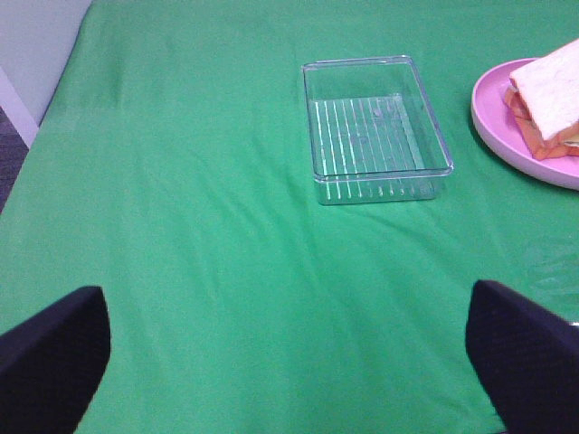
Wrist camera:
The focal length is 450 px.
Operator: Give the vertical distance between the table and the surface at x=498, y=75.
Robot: Around 0.8 inches.
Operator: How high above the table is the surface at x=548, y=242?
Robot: Around 0.0 inches.
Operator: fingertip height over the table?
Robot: Around 9.7 inches.
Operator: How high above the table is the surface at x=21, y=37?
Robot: Around 3.2 inches.
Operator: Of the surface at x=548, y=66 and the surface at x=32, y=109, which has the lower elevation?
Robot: The surface at x=32, y=109.
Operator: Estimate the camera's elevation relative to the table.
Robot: Around 14.2 inches.
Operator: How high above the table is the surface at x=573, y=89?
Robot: Around 1.8 inches.
